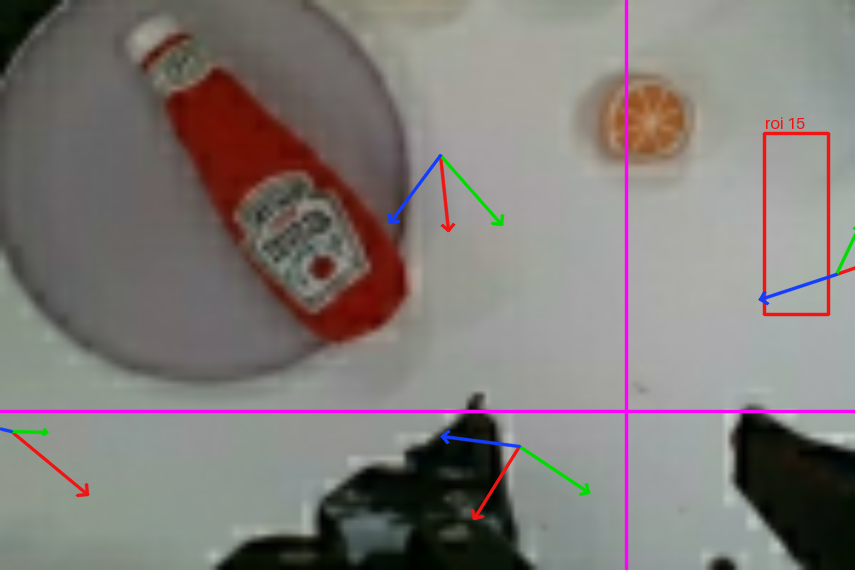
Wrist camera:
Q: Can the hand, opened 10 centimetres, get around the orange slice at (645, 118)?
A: yes
